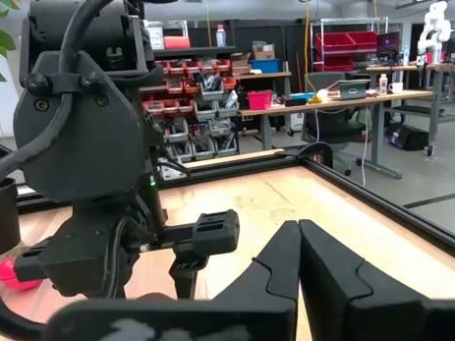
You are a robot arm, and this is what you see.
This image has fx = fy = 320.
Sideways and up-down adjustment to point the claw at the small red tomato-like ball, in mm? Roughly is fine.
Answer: 321 to the left, 180 down
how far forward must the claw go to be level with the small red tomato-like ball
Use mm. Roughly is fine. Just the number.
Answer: 214
